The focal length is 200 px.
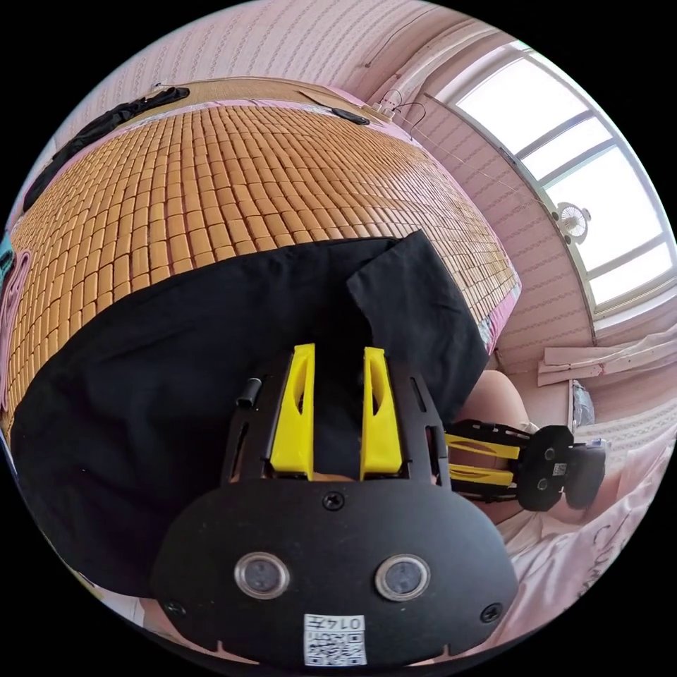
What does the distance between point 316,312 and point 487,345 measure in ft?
1.26

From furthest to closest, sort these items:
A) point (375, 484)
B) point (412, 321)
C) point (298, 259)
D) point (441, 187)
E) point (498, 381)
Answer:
point (441, 187) > point (498, 381) > point (412, 321) > point (298, 259) > point (375, 484)

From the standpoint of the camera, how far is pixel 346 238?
0.23 m

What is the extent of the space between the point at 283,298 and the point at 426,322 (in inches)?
7.30

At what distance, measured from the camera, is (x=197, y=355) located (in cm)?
13.5

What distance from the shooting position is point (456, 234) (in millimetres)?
430

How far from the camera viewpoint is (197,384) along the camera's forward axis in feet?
0.43

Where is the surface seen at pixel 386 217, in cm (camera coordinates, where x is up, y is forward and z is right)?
(22.4, 30.1, 7.8)

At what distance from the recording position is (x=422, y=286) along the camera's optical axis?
0.871 ft

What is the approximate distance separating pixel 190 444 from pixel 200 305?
0.369 ft

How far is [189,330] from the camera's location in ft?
0.44

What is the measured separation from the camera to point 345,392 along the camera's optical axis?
7.37 inches

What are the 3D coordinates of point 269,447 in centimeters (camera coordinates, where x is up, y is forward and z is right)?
(-3.7, 6.5, -2.6)

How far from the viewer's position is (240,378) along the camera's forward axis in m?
0.15

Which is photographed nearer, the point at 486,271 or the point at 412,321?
the point at 412,321

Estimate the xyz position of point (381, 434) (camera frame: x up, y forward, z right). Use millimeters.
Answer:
(-34, 71, 15)

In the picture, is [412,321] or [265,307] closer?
[265,307]

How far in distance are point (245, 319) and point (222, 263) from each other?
2.25 inches

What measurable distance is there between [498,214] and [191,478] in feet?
5.63

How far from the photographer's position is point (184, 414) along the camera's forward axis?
0.12m

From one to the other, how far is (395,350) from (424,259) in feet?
0.55

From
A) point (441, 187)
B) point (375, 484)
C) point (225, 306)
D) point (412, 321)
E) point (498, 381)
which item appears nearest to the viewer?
point (375, 484)

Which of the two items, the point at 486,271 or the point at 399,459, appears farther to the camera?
the point at 486,271
